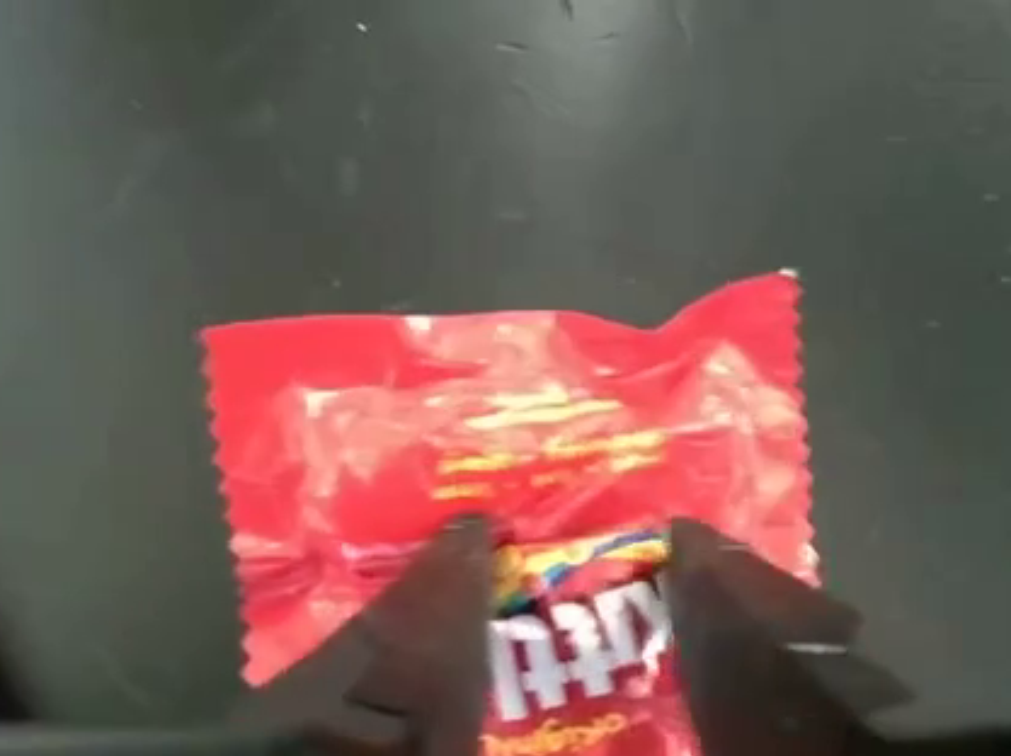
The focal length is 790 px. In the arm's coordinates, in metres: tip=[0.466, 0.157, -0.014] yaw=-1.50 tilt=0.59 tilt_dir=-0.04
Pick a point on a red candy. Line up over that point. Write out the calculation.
Red candy: at (510, 485)
Spot straight below the gripper: (570, 565)
Error right in the picture ≈ -0.010 m
Error up in the picture ≈ 0.009 m
Picture right, in the arm's axes = (cos(yaw), sin(yaw)) = (cos(-1.50), sin(-1.50)) = (0.071, -0.997)
Picture up, in the arm's axes = (-sin(yaw), cos(yaw)) = (0.997, 0.071)
Move = error right * picture right + error up * picture up = -0.010 * (0.071, -0.997) + 0.009 * (0.997, 0.071) = (0.008, 0.011) m
Target = tip + move = (0.466, 0.157) + (0.008, 0.011) = (0.474, 0.168) m
Distance to move = sqrt(0.008^2 + 0.011^2) = 0.014 m
Lined up already (within 0.02 m)? 0.014 < 0.02, so yes
